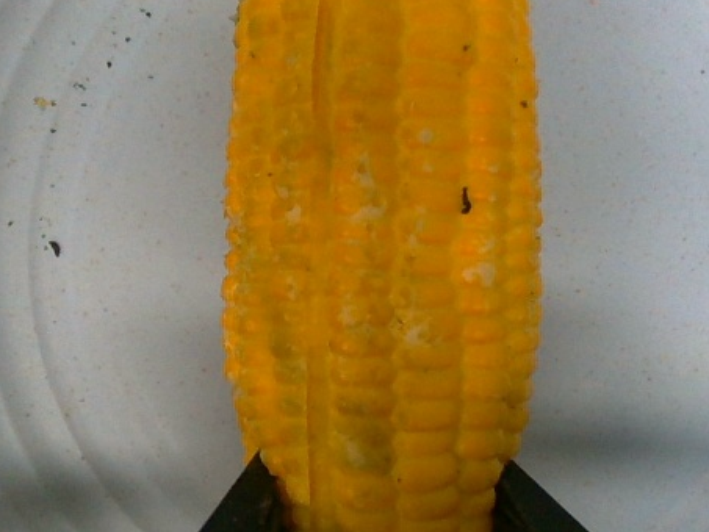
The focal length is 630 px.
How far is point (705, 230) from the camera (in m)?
0.13
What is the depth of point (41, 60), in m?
0.11
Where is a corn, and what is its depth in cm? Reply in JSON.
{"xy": [381, 288], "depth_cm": 7.7}
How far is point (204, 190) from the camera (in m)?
0.12
